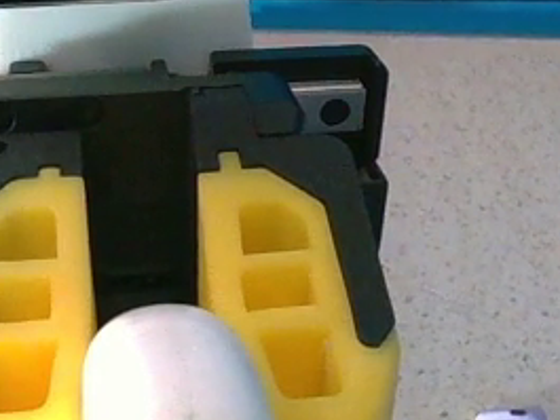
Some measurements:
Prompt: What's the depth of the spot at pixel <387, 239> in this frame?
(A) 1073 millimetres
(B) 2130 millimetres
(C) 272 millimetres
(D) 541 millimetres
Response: D

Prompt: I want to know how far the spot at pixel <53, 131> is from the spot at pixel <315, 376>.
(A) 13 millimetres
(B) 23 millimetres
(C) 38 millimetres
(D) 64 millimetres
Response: D

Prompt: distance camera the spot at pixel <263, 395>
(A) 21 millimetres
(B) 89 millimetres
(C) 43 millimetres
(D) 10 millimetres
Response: B

